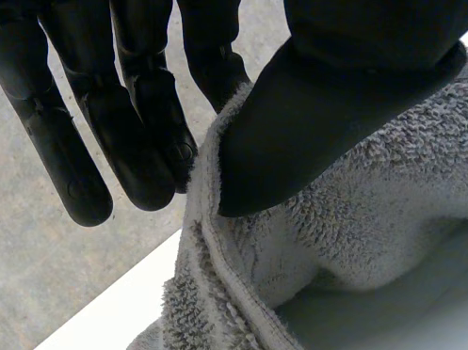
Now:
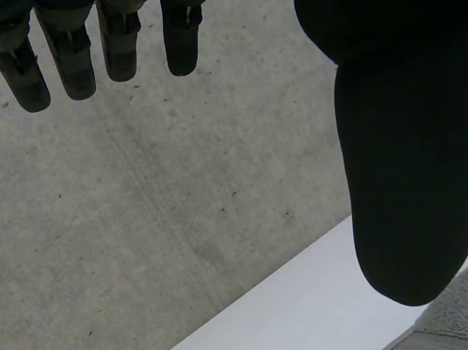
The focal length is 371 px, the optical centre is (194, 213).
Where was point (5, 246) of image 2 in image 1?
[29, 147]
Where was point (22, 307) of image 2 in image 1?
[52, 198]
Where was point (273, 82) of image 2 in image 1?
out of view
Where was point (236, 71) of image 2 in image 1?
out of view
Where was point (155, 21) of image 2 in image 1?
out of view
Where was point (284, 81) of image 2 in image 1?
out of view
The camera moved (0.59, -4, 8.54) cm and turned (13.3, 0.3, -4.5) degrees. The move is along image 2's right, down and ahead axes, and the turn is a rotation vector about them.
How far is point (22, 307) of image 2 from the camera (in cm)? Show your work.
Match in image 1: (52, 198)
Lens distortion: small
With the camera's turn undone = (52, 198) rotated by (-13.3, -0.3, 4.5) degrees = (46, 273)
Disparity in y = 273 - 307 = -34 px
Pixels from centre = 273 - 213 = 60 px
Depth = (focal length * move down - pixels from centre * move ahead) / disparity = (371 * (-4) - 60 * 8.54) / (-34) = (-1484 - 512.4) / (-34) = -1996.4 / (-34) = 58.7 cm
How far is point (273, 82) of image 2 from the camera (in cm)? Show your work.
Match in image 1: out of view, so can't triangulate
Estimated depth ~ 75.6 cm
